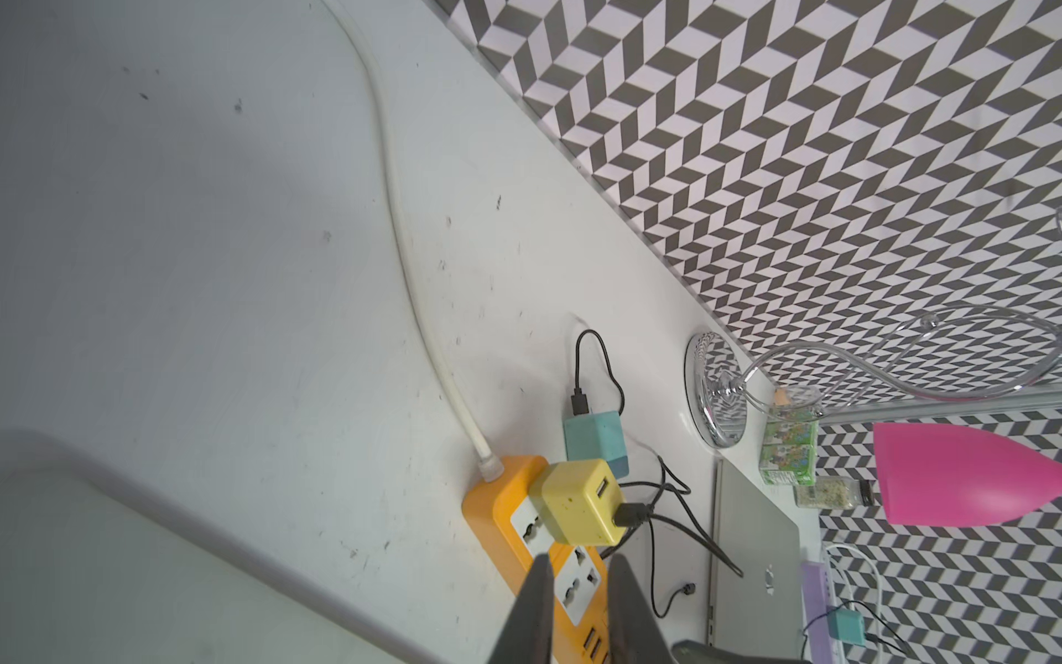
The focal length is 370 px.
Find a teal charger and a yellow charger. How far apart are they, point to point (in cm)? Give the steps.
Teal charger: pixel (594, 443), depth ≈ 28.3 cm
Yellow charger: pixel (577, 508), depth ≈ 20.2 cm
Gap across the image ≈ 2.3 cm
Depth gap = 28.3 - 20.2 = 8.1 cm
Total distance = sqrt(gap across the image^2 + depth gap^2) = sqrt(2.3^2 + 8.1^2) = 8.4 cm
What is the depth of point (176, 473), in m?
0.144
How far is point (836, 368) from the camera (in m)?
0.683
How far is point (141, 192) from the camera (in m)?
0.159
